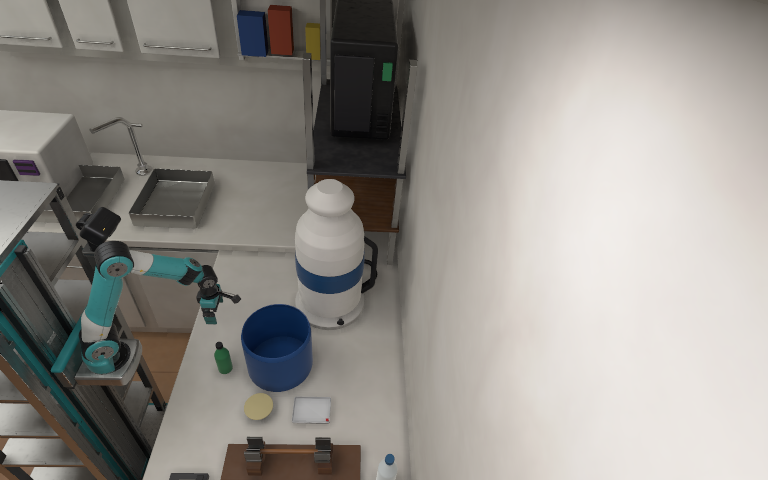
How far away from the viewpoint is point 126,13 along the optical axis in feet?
8.719

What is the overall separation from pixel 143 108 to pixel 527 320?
326.3 cm

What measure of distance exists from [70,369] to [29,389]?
0.402 feet

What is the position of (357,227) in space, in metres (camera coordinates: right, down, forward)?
(-0.110, -0.052, 1.960)

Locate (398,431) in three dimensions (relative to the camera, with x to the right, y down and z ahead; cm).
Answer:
(5.8, 76.4, 187.7)

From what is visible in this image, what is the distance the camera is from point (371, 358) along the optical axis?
2113 millimetres

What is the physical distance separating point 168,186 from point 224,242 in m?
0.629

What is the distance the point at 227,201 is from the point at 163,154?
3.426ft

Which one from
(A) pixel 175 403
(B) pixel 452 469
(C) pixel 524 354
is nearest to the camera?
(C) pixel 524 354

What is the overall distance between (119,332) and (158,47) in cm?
158.1

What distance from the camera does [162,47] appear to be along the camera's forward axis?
102.86 inches

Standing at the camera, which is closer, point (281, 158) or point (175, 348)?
point (175, 348)

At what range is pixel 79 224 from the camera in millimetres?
1587

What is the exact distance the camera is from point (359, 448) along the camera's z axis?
5.894ft

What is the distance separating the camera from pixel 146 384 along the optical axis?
7.853ft

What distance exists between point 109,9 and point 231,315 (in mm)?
1773

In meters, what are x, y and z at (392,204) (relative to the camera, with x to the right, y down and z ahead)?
(0.045, -0.189, 2.502)

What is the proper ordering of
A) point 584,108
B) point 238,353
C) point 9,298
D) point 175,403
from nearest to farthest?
point 584,108
point 9,298
point 175,403
point 238,353

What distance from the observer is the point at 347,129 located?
87.96 inches

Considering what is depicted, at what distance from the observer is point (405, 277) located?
218.4 centimetres

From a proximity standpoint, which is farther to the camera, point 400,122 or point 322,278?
point 400,122

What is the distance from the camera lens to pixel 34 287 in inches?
58.10

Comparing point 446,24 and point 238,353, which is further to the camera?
point 238,353
